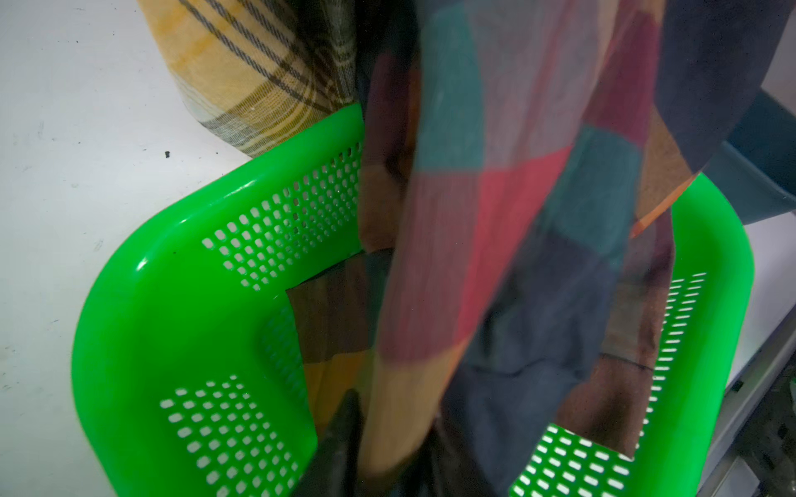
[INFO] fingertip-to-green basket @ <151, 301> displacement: 11.6 cm to the left, then 0.6 cm up, then 4.5 cm forward
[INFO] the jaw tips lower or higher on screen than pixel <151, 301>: lower
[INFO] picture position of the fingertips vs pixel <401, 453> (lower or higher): higher
